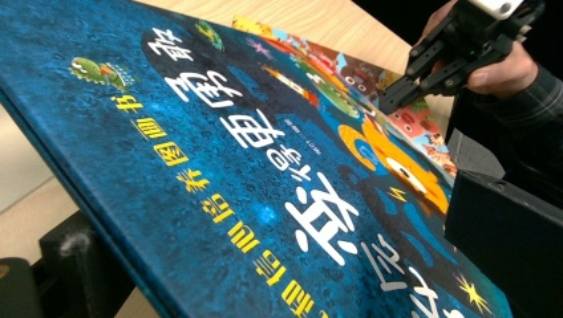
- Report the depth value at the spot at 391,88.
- Around 296 mm.
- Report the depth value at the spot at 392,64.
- Around 462 mm.
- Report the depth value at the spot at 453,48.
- Around 289 mm.
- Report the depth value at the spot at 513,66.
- Around 284 mm.
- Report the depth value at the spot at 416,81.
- Around 316 mm.
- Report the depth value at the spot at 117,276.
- Around 63 mm.
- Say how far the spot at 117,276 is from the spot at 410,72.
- Around 310 mm.
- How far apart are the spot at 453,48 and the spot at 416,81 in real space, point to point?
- Around 45 mm.
